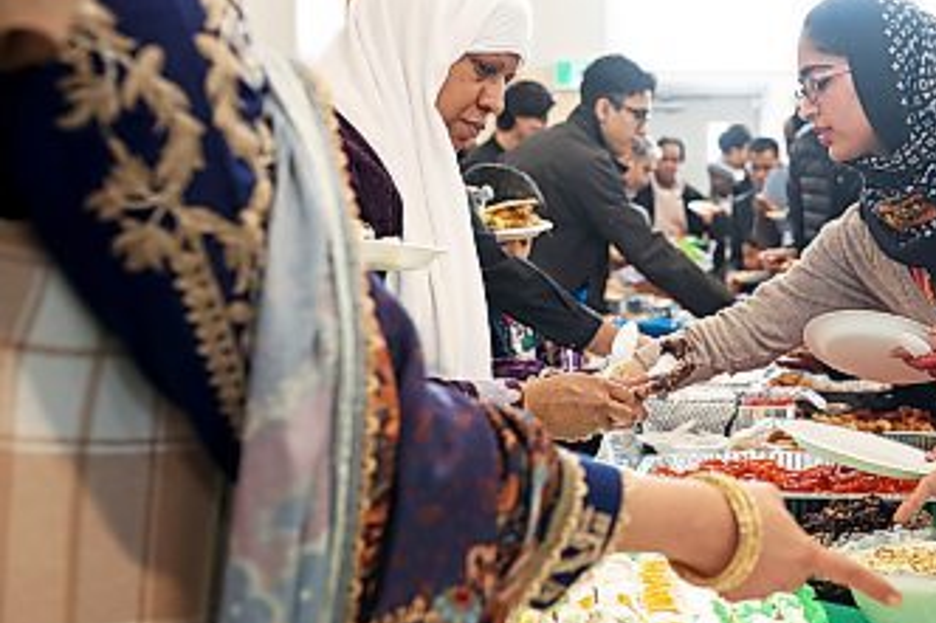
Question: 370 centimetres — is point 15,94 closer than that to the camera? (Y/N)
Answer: Y

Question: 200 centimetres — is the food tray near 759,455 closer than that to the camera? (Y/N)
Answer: N

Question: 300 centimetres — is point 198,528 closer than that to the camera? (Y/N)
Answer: Y

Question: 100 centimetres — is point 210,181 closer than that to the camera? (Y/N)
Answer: N

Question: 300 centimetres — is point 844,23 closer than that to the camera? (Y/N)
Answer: N

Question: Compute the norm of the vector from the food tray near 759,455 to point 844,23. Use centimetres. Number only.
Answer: 81.9

